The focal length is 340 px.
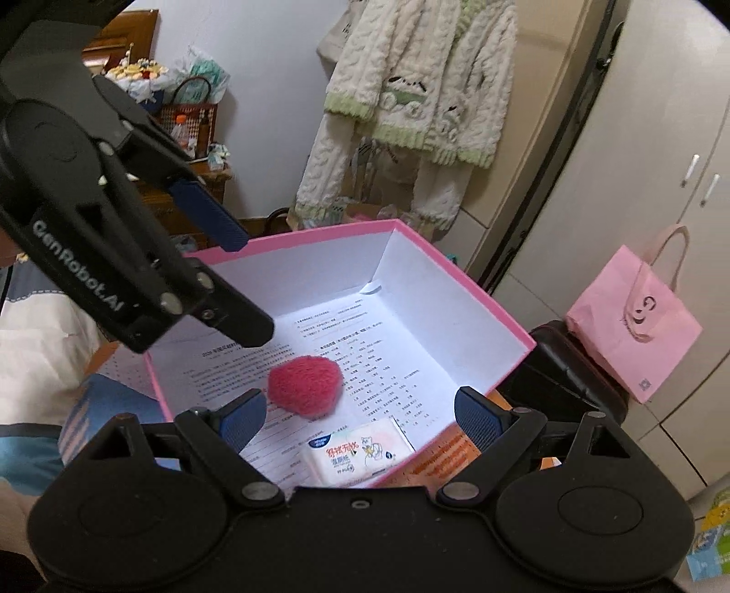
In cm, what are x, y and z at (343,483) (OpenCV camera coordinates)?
(-1.2, 12.6, 23.5)

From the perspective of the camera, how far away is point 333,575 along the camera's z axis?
0.120 ft

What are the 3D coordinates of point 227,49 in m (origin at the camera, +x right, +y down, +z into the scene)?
(-0.489, -0.987, 0.892)

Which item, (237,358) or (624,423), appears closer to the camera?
(237,358)

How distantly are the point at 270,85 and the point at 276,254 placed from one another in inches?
47.83

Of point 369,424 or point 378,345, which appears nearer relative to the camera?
point 369,424

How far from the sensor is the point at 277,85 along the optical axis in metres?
1.107

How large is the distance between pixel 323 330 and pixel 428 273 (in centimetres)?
12.9

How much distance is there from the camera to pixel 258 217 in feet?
5.094

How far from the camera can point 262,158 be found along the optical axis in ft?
4.359

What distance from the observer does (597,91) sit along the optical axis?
0.598 meters

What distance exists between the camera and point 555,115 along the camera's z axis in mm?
824

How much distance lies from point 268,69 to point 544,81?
1.004 metres

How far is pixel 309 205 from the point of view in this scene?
95.7cm

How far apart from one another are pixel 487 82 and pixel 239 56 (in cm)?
89.1

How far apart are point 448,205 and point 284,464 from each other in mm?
1095

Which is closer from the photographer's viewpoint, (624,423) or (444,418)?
(444,418)

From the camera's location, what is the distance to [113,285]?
0.068 metres

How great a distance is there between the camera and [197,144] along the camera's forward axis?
0.913 m

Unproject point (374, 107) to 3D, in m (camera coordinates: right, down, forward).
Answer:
(0.036, -0.517, 0.728)

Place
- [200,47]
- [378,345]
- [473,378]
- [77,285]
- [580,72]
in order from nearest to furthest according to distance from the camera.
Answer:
1. [77,285]
2. [473,378]
3. [378,345]
4. [580,72]
5. [200,47]

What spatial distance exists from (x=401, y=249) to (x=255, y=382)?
8.43 inches

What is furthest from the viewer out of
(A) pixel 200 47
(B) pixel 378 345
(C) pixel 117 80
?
(A) pixel 200 47
